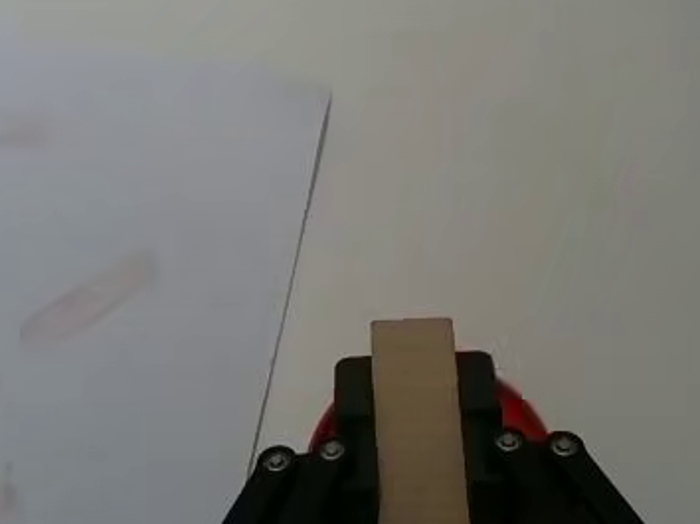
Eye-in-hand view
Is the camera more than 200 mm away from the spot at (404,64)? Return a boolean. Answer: True
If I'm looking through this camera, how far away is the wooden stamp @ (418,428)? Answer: Close to 159 mm.
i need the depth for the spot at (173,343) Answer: That's 233 mm.
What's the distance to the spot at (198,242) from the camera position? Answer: Somewhere near 249 mm.
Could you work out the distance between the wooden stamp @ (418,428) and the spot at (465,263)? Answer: Straight line: 94 mm.
